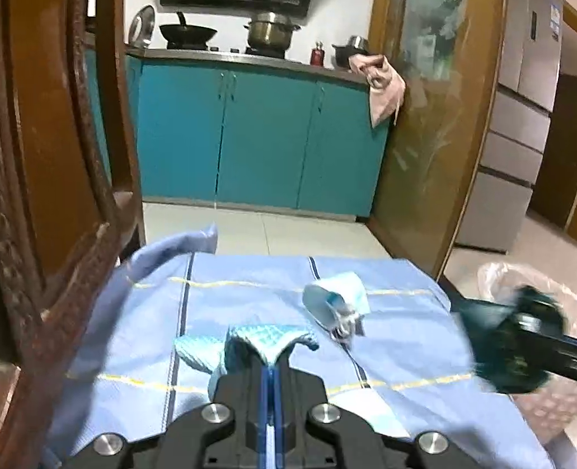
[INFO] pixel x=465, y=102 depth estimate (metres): 1.10
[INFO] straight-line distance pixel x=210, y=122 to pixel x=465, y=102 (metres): 1.13
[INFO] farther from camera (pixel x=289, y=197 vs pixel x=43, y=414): pixel x=289, y=197
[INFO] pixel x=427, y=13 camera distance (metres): 1.34
